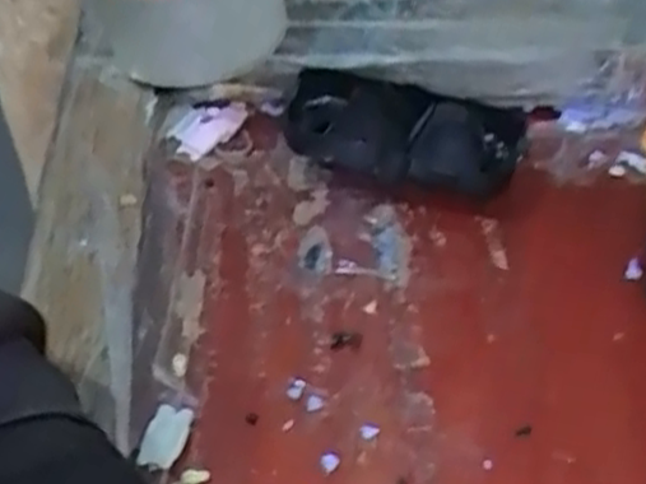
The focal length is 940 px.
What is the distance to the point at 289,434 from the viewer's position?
1.129 ft

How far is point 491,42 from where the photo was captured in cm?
48.1

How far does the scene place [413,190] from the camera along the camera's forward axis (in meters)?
0.440

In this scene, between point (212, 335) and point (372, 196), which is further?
point (372, 196)

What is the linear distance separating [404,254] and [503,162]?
8.2cm

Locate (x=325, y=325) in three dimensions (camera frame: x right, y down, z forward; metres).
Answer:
(0.001, 0.034, 0.380)

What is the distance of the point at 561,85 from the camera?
48.9cm

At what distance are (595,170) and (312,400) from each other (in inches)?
8.26

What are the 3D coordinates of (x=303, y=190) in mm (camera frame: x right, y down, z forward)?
(-9, -24, 443)

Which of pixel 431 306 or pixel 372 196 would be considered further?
pixel 372 196

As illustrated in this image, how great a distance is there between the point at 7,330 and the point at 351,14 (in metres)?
0.290

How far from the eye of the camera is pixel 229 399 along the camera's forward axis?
35.5 centimetres

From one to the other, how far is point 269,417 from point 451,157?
17.5 centimetres

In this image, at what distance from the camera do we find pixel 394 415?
351 mm

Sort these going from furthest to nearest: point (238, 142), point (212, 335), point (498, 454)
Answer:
point (238, 142) > point (212, 335) > point (498, 454)

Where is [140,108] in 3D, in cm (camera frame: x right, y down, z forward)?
(-8.7, -6.4, 45.9)

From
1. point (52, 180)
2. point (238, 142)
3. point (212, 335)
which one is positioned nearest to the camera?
point (212, 335)

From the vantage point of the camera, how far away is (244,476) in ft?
1.085

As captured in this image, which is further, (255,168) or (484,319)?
(255,168)

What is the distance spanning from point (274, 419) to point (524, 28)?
24.7 centimetres

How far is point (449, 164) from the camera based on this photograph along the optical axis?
46.0 centimetres

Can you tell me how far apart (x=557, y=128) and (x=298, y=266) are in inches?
6.82

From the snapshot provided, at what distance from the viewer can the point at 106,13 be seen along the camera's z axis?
471mm
